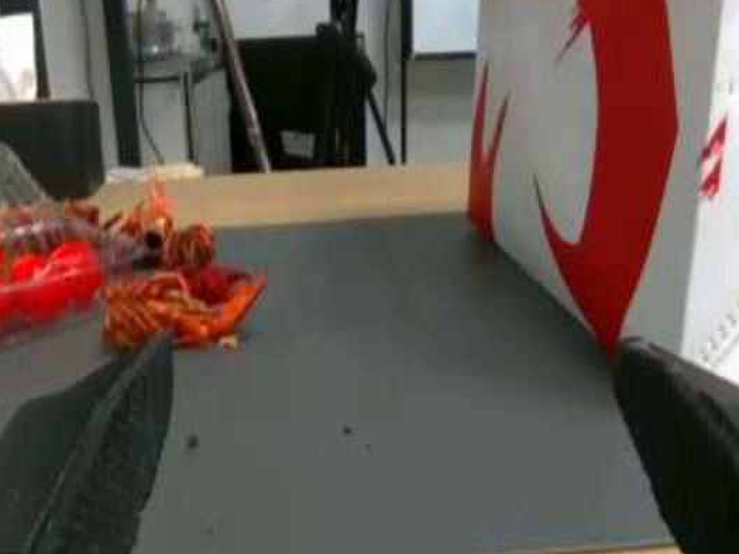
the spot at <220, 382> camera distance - 12.7 inches
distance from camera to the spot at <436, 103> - 114.9 inches
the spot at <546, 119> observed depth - 14.7 inches
